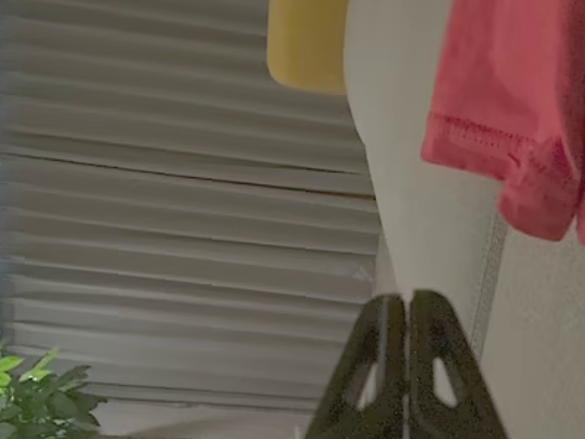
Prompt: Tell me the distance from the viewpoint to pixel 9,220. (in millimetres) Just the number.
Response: 3982

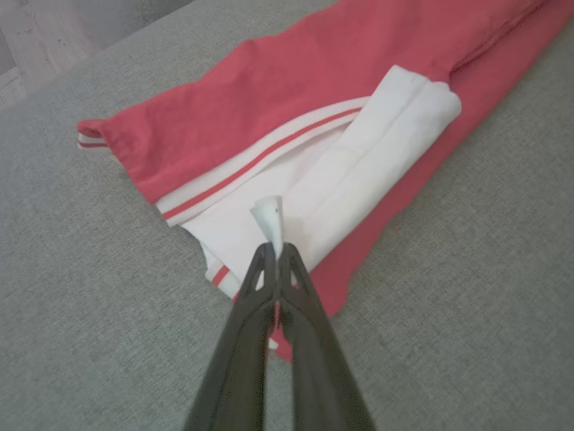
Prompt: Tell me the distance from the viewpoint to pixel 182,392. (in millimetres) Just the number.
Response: 127

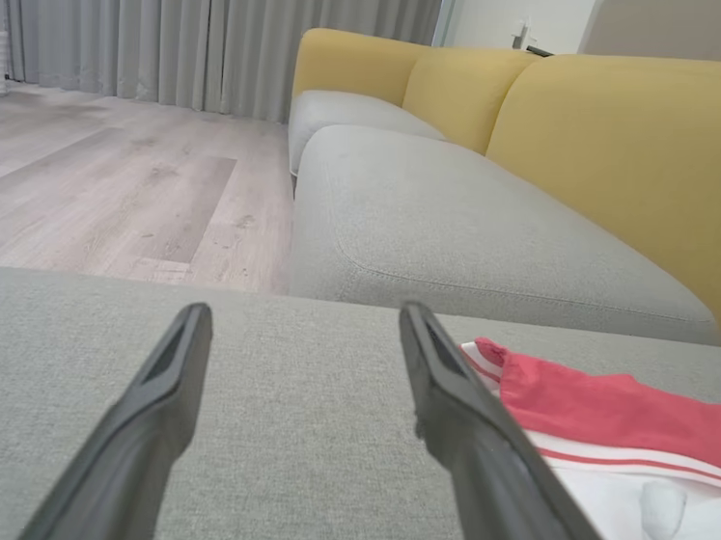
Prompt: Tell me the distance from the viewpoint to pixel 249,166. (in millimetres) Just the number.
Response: 2178

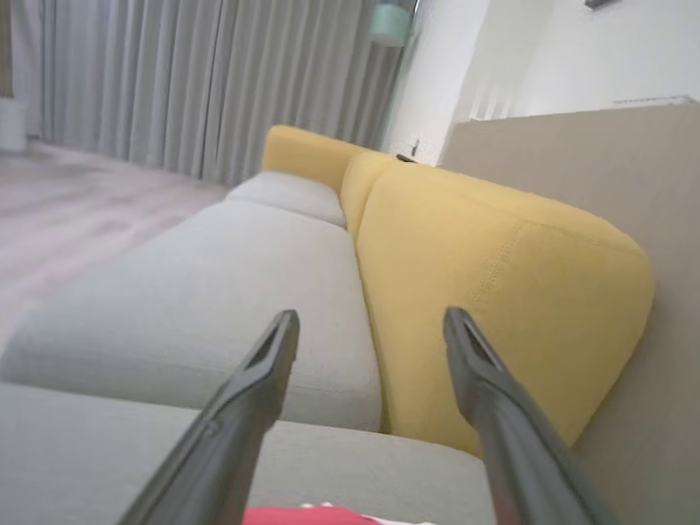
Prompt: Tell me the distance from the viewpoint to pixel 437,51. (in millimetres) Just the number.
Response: 2146

